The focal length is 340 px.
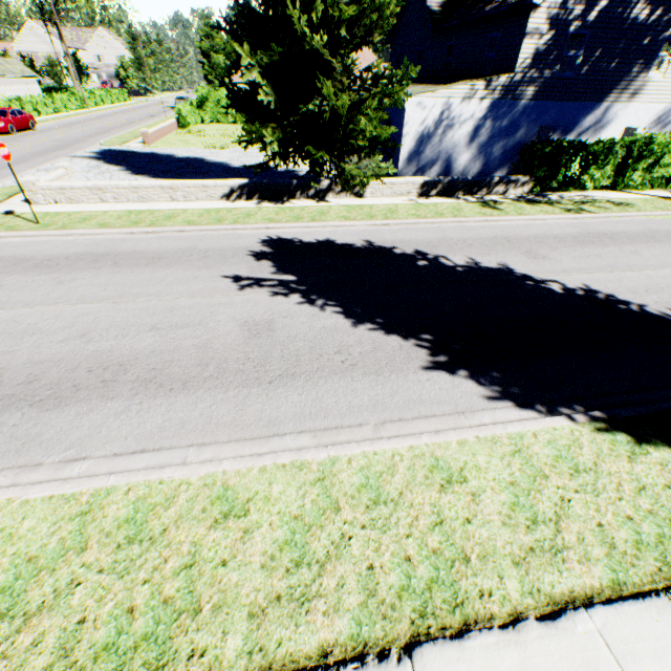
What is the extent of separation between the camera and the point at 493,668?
2.85 m

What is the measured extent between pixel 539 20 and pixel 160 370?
20.3 meters

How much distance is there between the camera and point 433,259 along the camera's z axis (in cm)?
966

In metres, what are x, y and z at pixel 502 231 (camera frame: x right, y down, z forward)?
(5.84, -3.65, 11.73)

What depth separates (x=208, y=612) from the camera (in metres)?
3.09

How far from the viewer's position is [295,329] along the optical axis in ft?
22.3

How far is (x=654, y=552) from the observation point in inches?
141

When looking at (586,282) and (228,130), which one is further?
(228,130)

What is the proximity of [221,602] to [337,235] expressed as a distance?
9.84m

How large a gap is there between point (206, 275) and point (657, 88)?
23822mm

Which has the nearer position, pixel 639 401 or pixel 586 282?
pixel 639 401

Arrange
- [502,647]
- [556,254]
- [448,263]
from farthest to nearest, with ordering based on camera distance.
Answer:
1. [556,254]
2. [448,263]
3. [502,647]

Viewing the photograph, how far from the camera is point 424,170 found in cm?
1736

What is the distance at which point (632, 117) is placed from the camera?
17.5 metres

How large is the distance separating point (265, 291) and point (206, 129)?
32542 mm

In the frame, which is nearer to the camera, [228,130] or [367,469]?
[367,469]

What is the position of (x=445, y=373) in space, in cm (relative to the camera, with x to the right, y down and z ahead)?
(192, 67, 588)

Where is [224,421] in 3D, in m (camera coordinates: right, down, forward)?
(-1.63, 1.27, 4.95)

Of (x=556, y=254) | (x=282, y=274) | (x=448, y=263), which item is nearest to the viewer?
(x=282, y=274)

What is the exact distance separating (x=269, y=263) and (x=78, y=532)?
22.9 ft

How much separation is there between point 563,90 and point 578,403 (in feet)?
59.9

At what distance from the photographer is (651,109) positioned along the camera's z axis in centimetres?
1742

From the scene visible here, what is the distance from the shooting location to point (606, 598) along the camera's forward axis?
3258mm
